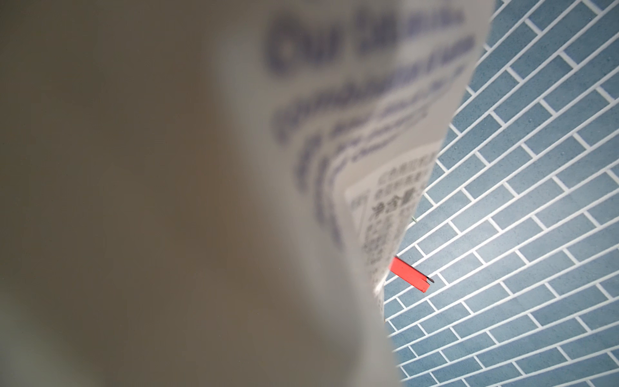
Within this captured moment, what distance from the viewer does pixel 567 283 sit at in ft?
1.498

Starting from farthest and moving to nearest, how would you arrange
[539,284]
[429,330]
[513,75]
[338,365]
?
[429,330] → [539,284] → [513,75] → [338,365]

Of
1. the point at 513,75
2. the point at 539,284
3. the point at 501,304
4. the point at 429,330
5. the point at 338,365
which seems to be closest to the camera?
the point at 338,365

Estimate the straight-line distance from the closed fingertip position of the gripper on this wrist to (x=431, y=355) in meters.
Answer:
0.709

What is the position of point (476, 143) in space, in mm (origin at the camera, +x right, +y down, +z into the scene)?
(351, -113, 464)

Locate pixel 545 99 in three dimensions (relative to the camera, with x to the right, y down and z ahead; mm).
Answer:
(441, -179, 410)

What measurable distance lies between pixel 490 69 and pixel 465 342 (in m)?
0.606

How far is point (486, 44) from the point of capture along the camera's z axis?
429 mm

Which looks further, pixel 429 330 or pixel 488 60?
pixel 429 330

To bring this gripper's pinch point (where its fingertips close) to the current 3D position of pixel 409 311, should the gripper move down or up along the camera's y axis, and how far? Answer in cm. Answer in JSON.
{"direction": "down", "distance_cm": 23.8}

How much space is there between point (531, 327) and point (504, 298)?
0.269 ft

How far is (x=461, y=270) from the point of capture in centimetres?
52.9

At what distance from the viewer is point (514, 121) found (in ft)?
1.421

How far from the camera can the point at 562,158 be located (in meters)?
0.420

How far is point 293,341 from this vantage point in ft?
0.216

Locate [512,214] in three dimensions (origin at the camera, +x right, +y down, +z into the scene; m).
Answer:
(0.428, 0.027, 0.465)

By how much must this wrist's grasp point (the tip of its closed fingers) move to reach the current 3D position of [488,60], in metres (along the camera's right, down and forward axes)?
(0.348, -0.311, 0.337)

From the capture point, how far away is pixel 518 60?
0.415m

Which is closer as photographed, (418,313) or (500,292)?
(500,292)

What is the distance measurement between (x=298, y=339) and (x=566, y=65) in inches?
24.63

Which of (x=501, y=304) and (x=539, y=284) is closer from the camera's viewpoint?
(x=539, y=284)

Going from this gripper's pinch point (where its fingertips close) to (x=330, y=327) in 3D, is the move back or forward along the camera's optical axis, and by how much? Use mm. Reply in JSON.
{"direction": "back", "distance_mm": 24}

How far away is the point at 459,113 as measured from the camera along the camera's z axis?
468mm

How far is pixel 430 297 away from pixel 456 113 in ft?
1.405

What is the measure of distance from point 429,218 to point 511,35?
1.199 feet

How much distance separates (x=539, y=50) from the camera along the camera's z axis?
0.402m

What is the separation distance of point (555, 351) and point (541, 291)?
14.4cm
